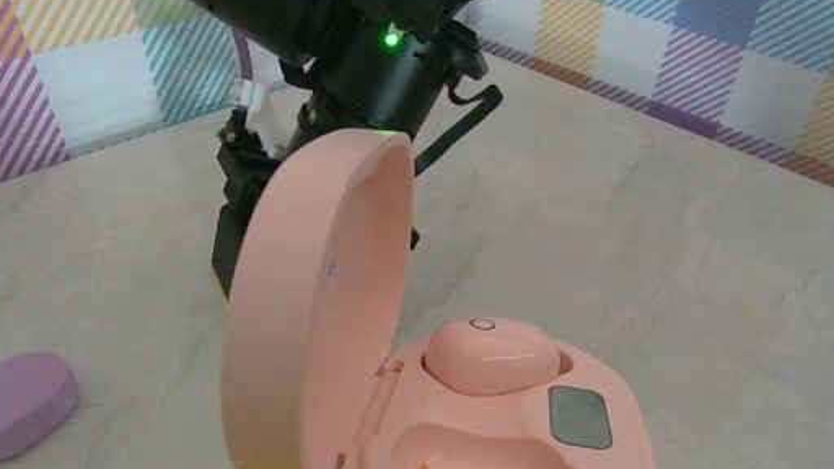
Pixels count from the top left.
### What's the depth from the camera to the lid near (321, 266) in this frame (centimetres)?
Approx. 5.9 cm.

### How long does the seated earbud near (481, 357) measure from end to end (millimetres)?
Approx. 21 mm.

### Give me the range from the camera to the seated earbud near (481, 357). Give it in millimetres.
Approx. 94 mm.

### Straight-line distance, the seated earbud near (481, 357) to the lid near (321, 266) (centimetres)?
Approx. 3.9 cm.

